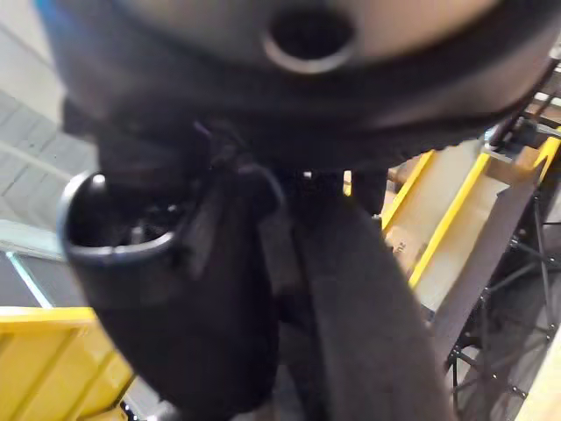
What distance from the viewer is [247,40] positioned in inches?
1.76

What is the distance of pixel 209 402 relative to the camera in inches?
2.50

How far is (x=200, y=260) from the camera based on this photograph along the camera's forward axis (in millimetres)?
50

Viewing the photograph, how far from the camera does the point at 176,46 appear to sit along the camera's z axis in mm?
45

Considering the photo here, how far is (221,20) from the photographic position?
0.043 metres

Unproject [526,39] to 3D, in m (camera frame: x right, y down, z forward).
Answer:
(0.043, -0.031, 0.046)

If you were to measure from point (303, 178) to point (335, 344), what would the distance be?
1.52 inches

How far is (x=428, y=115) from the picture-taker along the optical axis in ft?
0.175

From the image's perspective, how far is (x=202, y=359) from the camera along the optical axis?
0.189ft

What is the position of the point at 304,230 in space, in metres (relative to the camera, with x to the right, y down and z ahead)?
(0.004, 0.004, 0.060)

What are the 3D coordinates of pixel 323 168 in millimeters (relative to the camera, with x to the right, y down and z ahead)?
(9, -10, 62)

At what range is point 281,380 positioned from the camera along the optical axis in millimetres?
69

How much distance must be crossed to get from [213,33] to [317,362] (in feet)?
0.199

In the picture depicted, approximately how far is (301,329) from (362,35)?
6.2cm

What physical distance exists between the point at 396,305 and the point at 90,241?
2.36 inches

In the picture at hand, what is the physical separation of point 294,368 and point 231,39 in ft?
0.239

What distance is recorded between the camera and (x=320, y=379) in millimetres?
48

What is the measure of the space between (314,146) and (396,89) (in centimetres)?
1.9
